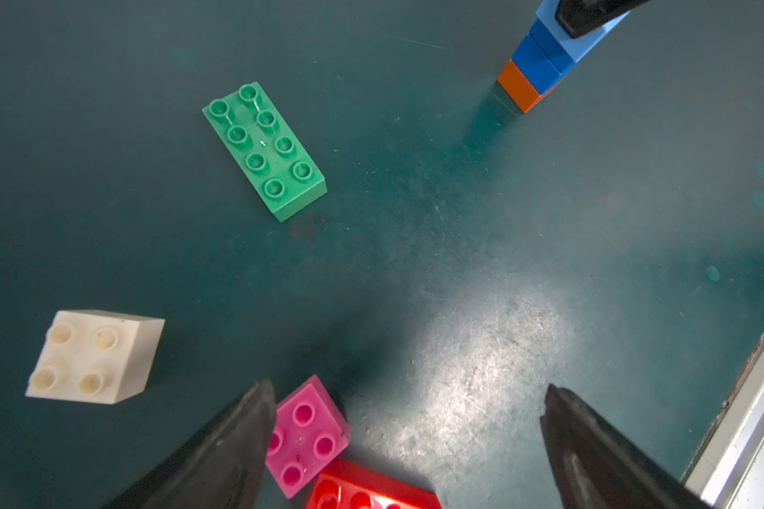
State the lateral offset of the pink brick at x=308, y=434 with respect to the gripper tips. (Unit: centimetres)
4.5 to the left
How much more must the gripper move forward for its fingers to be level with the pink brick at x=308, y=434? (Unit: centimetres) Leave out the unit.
1.7
